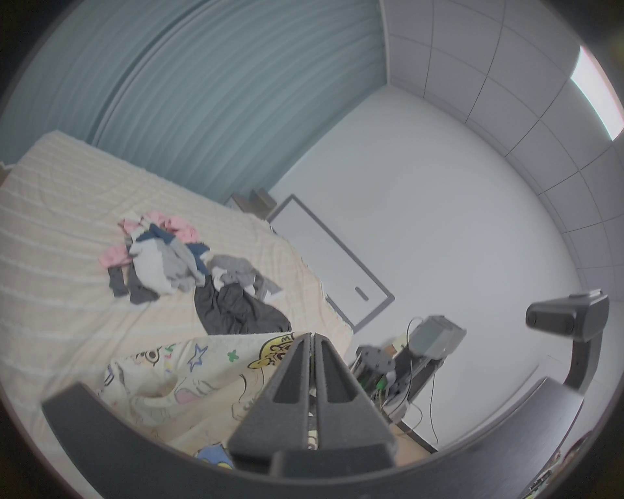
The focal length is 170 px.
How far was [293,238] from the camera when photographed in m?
1.729

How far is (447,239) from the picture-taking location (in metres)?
1.242

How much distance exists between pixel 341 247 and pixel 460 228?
1.123 m

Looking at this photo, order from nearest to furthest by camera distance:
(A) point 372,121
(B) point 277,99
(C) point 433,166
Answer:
(B) point 277,99
(C) point 433,166
(A) point 372,121

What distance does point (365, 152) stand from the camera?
5.264 feet

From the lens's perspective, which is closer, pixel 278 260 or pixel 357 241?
pixel 278 260

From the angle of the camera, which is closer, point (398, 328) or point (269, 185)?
point (398, 328)

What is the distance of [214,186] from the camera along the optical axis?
55.75 inches

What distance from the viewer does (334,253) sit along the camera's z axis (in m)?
1.545

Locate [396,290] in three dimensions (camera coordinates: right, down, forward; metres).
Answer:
(0.730, 0.349, 1.335)

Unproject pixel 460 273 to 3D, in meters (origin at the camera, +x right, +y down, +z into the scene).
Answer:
(1.299, 0.203, 1.160)

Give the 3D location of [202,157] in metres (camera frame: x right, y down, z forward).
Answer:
(-0.887, -0.754, 1.116)

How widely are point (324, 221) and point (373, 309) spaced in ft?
3.083

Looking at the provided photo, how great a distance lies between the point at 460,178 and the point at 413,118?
2.943 ft

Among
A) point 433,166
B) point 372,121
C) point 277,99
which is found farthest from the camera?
point 372,121

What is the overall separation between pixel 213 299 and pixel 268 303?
0.963 feet

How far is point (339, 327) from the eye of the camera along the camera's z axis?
3.798ft

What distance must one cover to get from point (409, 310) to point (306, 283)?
3.011ft

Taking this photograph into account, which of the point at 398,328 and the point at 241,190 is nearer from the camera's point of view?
the point at 398,328

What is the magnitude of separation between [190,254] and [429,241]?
1.657 m

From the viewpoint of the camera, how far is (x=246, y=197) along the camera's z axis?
5.991 ft

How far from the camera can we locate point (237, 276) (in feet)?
2.147

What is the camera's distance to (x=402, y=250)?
4.492 ft
